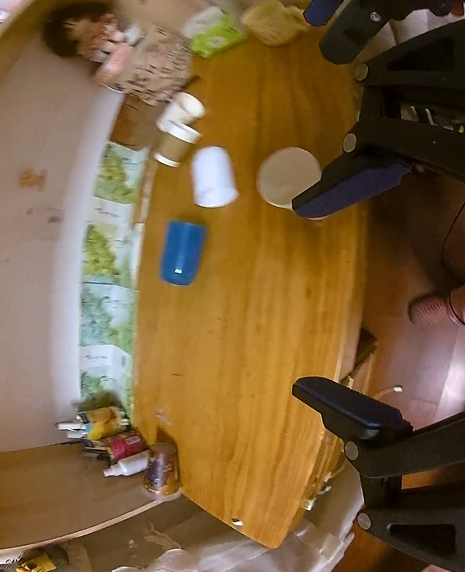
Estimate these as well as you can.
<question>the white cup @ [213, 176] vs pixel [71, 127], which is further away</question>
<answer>pixel [71, 127]</answer>
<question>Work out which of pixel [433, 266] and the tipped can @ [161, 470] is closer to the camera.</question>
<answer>the tipped can @ [161, 470]</answer>
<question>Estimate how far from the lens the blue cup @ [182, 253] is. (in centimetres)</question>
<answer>approx. 41.3 centimeters</answer>
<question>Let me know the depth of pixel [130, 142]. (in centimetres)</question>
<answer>approx. 60.3 centimeters</answer>
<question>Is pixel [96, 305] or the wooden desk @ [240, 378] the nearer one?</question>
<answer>the wooden desk @ [240, 378]</answer>
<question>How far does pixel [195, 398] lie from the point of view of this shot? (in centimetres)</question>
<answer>approx. 44.3 centimeters</answer>
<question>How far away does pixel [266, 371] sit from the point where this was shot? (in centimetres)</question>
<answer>approx. 36.0 centimeters</answer>
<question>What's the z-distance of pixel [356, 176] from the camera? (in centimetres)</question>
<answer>approx. 7.4 centimeters</answer>
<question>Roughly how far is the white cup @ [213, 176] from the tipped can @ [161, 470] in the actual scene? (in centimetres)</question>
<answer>approx. 54.0 centimeters</answer>
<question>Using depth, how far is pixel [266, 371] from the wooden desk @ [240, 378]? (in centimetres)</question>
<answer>approx. 4.8 centimeters</answer>
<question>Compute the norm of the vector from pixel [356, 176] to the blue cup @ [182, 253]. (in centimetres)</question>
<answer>approx. 35.9 centimeters</answer>
